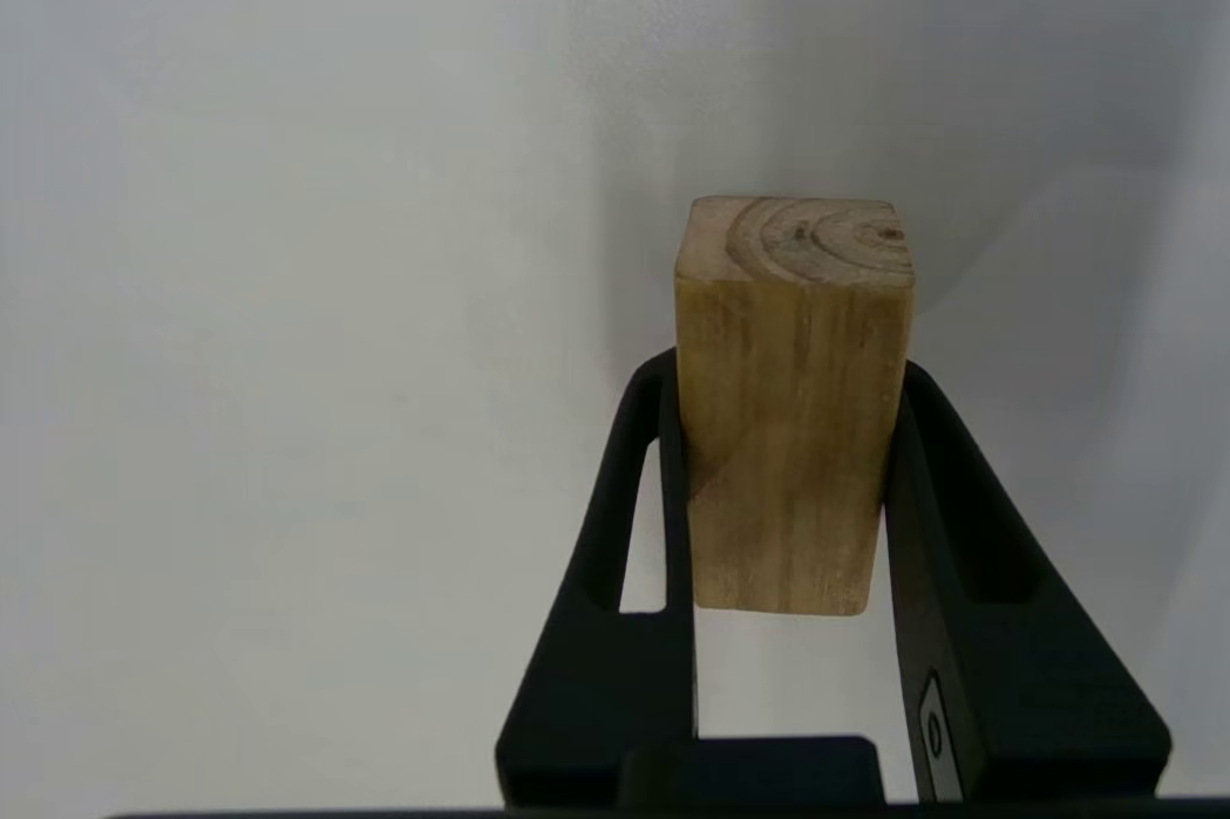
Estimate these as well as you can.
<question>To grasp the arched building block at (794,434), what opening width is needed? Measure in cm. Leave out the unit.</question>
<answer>2.9</answer>
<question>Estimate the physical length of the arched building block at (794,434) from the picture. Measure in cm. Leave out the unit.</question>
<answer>6.5</answer>
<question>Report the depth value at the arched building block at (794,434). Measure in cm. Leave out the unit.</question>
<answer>10.3</answer>
